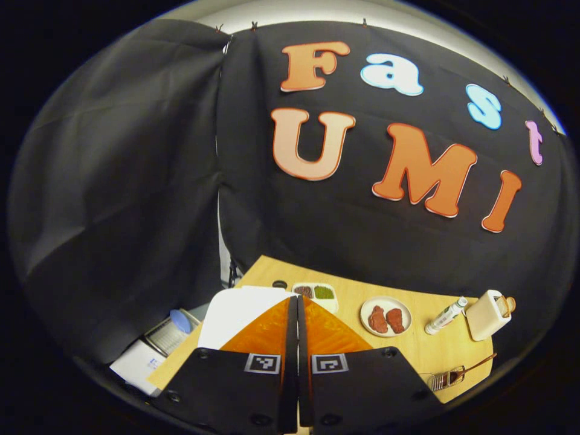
* **point (271, 127) depth estimate:** 29.2in.
* **camera range to point (228, 240):** 43.5in.
* **Euclidean distance point (271, 127) to point (330, 220):** 20.1in.
* **depth at point (142, 300):** 21.3in.
* **point (283, 304) distance from point (343, 77):** 31.1in.
* **measured depth of point (283, 304):** 5.1in.
